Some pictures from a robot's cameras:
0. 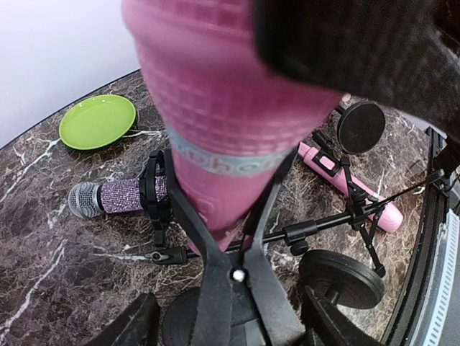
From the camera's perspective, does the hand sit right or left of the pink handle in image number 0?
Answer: left
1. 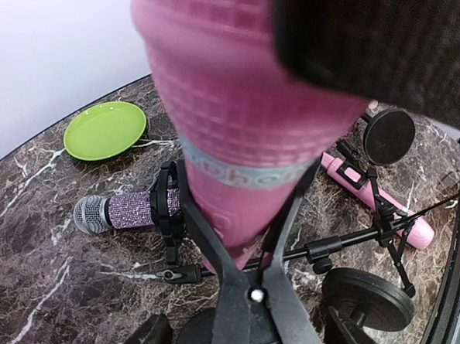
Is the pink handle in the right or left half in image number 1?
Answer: right
